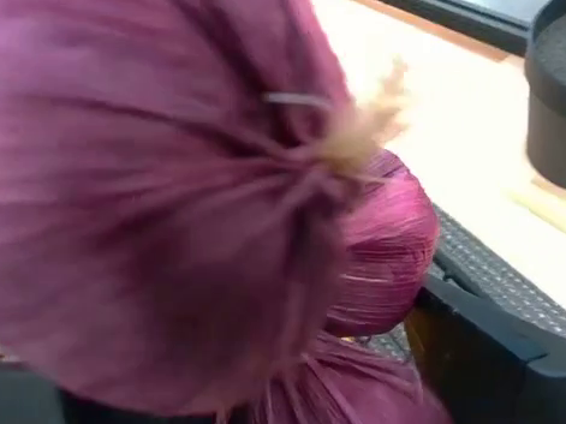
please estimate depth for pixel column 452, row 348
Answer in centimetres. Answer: Maybe 7.9 centimetres.
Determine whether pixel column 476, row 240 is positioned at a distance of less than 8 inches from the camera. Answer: No.
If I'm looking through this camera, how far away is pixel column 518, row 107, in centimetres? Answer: Around 33.1 centimetres.
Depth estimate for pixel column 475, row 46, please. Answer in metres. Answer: Pixel column 475, row 46 sits about 0.384 metres away.
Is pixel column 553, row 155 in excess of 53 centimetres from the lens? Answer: No.
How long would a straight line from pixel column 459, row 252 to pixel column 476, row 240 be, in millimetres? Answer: It's about 16 millimetres.
